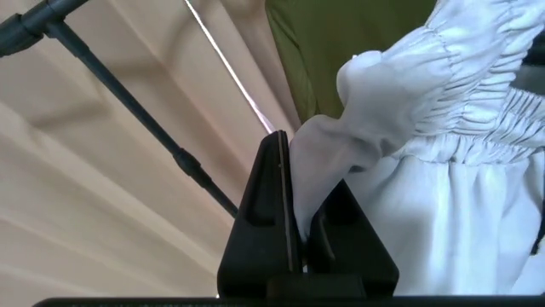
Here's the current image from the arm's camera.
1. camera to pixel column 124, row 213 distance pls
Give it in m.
around 0.832 m
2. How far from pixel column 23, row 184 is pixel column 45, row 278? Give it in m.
around 0.394 m
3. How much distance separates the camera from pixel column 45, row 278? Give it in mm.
around 877 mm
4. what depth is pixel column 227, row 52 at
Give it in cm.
around 62.6 cm
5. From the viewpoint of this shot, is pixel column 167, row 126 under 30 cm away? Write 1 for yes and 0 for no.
0
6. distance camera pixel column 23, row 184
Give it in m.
around 0.682 m
